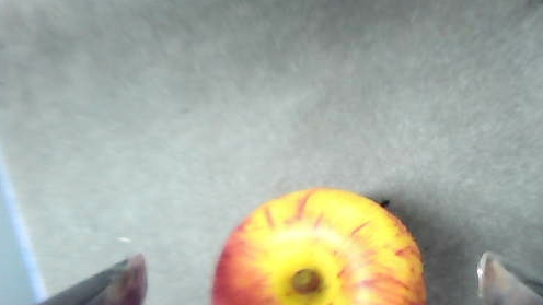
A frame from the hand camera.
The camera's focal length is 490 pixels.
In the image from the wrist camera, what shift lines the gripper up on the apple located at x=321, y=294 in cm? right by 0.2 cm and down by 1.1 cm
